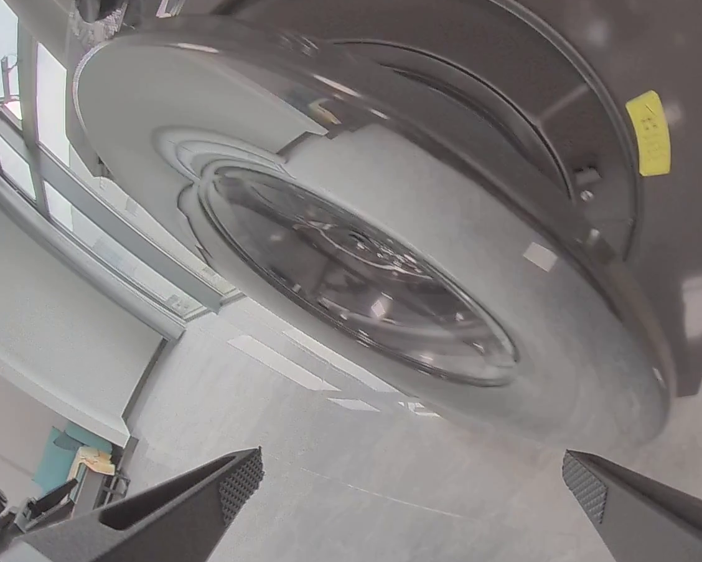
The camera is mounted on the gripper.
the spot at (524, 111) camera distance = 16.4 cm
the spot at (177, 460) vs the spot at (366, 391) nearer = the spot at (366, 391)
depth reading for the spot at (542, 528) = 37.4 cm
farther target (the spot at (635, 174), the spot at (183, 286)) = the spot at (183, 286)
the spot at (183, 286)–the spot at (376, 506) distance = 237.7 cm
depth of the spot at (376, 506) = 62.5 cm
